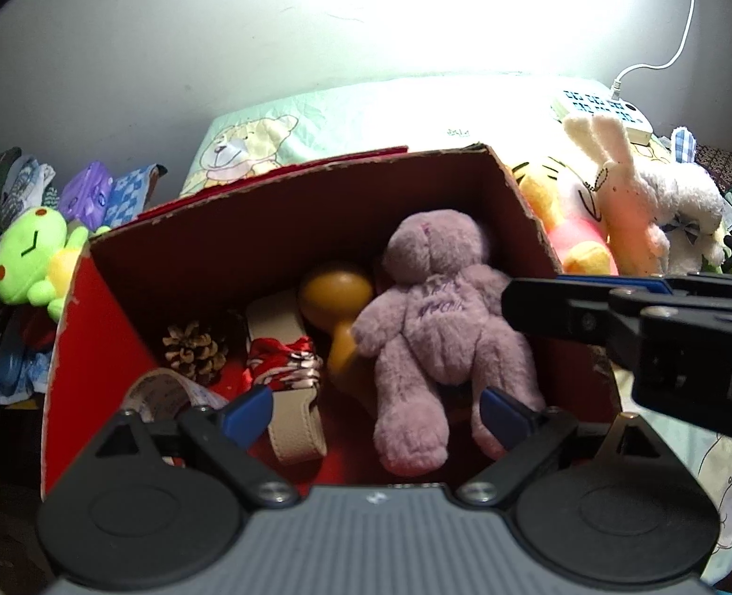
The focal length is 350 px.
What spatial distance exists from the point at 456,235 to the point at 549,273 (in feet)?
0.19

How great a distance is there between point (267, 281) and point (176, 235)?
3.26 inches

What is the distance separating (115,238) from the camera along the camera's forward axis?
201 mm

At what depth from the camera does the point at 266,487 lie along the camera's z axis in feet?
0.20

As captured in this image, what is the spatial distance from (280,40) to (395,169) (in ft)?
1.45

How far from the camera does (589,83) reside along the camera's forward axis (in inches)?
19.76

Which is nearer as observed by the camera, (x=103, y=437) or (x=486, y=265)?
(x=103, y=437)

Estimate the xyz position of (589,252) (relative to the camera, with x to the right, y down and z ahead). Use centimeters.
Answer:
(13.3, -2.8, 17.8)

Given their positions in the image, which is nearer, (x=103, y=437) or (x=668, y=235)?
(x=103, y=437)

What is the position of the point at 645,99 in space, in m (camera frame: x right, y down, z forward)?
(0.658, -0.483, 0.530)

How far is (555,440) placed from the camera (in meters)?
0.07

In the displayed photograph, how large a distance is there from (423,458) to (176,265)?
0.701ft

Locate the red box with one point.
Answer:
[64,368]

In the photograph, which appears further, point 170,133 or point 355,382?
point 170,133

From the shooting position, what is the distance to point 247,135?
0.47 metres

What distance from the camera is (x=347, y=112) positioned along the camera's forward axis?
0.47 m

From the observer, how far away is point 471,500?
0.06 meters

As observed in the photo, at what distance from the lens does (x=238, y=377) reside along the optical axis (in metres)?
0.27
